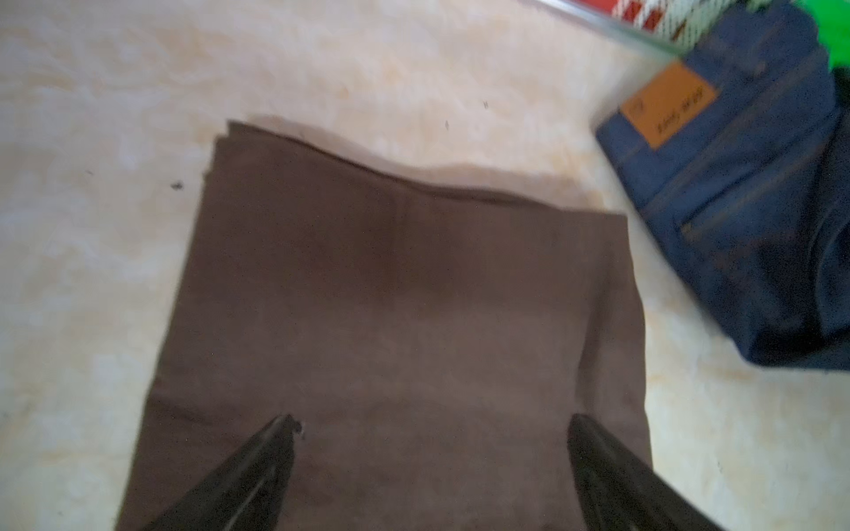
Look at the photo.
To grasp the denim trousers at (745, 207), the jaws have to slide right.
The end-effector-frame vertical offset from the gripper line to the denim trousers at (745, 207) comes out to 0.9 cm up.
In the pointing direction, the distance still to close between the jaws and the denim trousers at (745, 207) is 19.7 cm.
